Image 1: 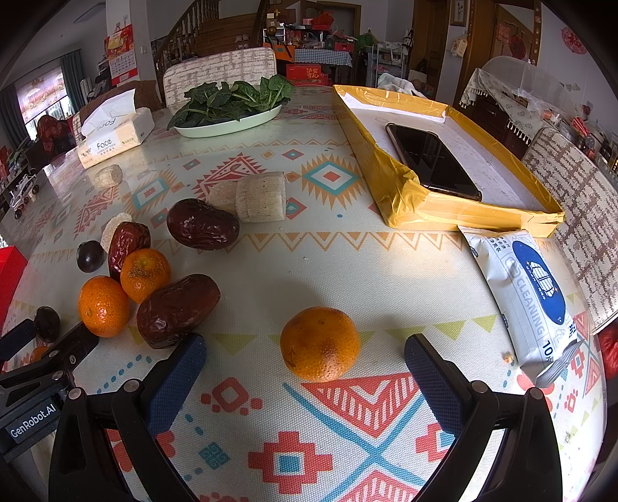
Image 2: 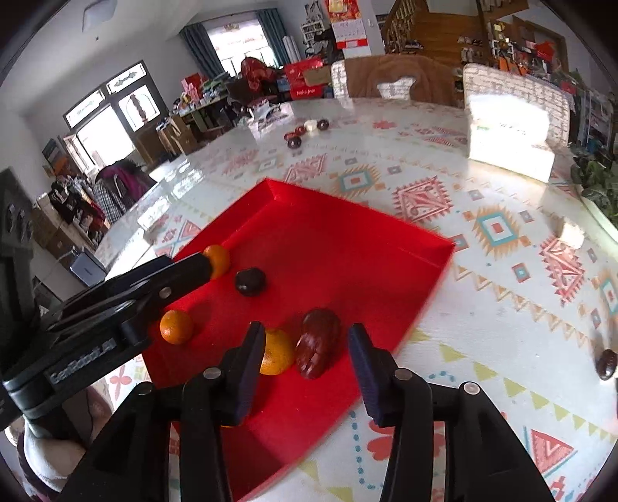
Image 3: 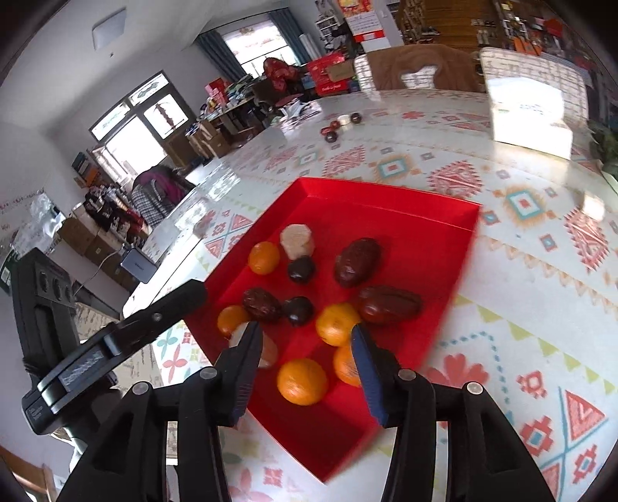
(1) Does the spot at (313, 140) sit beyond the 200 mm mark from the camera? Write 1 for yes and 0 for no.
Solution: 1
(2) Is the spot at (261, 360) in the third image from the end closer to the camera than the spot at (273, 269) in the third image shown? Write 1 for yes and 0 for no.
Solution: 1
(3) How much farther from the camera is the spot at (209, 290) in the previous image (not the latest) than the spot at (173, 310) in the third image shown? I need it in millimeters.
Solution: 109 mm.
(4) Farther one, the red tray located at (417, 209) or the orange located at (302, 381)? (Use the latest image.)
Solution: The red tray.
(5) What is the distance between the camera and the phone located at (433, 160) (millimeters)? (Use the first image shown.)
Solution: 209 mm.
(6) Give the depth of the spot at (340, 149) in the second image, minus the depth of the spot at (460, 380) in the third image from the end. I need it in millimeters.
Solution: 294 mm.
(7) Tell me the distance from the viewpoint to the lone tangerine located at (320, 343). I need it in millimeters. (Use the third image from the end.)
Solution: 86 mm.
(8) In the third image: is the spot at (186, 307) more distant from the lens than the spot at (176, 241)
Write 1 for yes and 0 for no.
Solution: 0
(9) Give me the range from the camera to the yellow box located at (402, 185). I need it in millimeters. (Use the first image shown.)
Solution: 133 mm.
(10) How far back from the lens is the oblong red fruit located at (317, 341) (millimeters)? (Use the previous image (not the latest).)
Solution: 144 mm.
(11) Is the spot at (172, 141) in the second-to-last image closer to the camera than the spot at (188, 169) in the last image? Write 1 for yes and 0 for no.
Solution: 1
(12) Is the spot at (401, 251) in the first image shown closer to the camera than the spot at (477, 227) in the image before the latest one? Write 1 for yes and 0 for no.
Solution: 1
